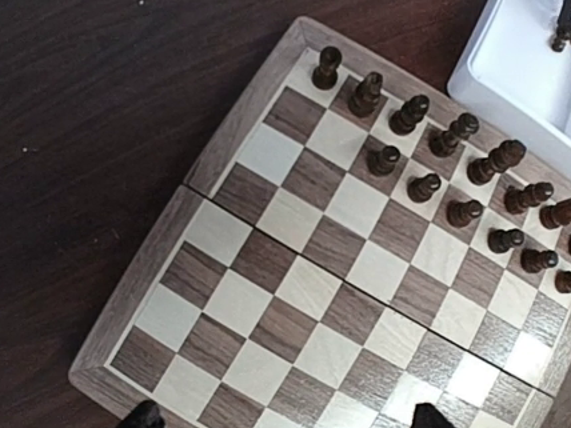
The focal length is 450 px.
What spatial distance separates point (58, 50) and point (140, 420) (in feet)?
1.03

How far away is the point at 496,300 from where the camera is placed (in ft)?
0.87

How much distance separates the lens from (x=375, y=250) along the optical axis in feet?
0.87

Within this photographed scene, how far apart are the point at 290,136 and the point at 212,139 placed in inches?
1.88

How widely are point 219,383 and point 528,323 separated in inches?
7.94

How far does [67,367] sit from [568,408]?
368 mm

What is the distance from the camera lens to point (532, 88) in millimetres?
316

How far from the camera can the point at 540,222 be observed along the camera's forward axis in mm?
275

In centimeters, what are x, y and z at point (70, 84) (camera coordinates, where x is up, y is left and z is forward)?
(9.5, 16.1, 29.9)

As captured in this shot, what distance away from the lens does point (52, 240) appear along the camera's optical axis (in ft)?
0.92

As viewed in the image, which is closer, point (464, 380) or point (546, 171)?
point (464, 380)

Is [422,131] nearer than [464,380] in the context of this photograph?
No

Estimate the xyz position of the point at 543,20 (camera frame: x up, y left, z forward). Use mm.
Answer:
(169, -230, 329)

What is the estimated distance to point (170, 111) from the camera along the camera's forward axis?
300 millimetres

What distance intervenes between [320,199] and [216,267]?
0.07 metres

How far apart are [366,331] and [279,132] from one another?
5.18 inches

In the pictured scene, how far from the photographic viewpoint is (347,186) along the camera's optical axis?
0.27 m

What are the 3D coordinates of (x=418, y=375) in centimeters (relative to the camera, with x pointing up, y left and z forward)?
(-9.9, -8.1, 25.5)

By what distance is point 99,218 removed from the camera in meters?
0.28

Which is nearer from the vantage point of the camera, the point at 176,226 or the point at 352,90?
the point at 176,226

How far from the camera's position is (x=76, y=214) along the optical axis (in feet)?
0.93
